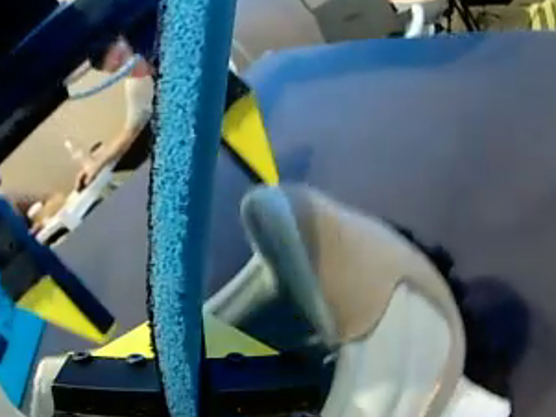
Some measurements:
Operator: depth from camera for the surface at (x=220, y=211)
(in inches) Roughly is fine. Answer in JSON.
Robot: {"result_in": 17}
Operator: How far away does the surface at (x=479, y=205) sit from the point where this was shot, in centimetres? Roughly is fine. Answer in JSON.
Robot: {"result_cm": 21}
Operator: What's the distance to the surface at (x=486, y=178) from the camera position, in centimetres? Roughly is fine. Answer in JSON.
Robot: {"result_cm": 22}
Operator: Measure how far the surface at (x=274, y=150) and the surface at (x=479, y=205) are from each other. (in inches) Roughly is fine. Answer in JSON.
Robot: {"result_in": 11}
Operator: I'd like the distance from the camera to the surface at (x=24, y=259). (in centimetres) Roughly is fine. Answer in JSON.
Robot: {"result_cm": 13}
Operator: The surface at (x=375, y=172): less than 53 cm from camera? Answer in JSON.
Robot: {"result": true}
